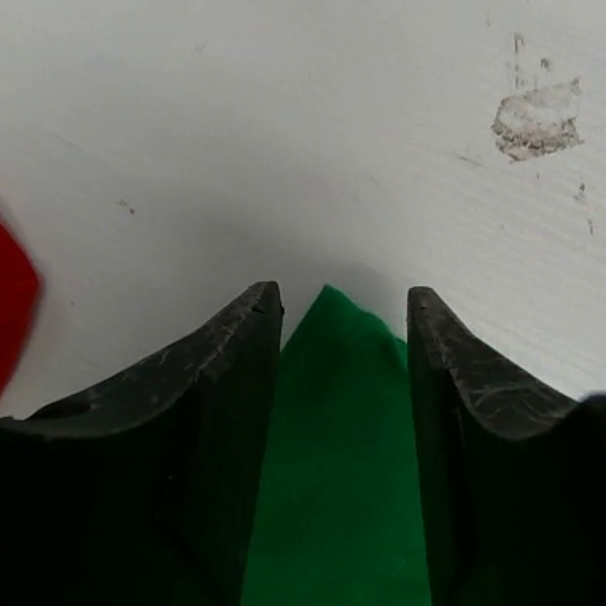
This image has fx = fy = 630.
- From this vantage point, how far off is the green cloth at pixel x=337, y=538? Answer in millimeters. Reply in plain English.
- The depth is 167 mm.
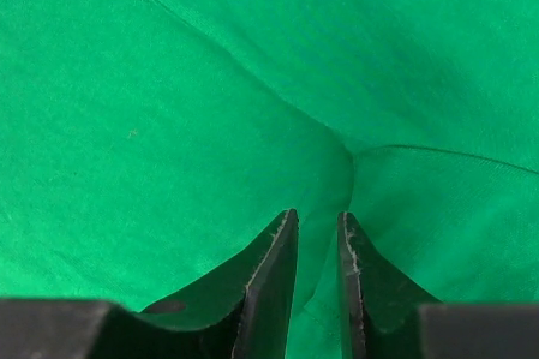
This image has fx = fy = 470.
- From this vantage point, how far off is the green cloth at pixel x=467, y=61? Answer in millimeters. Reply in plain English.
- The depth is 156 mm.
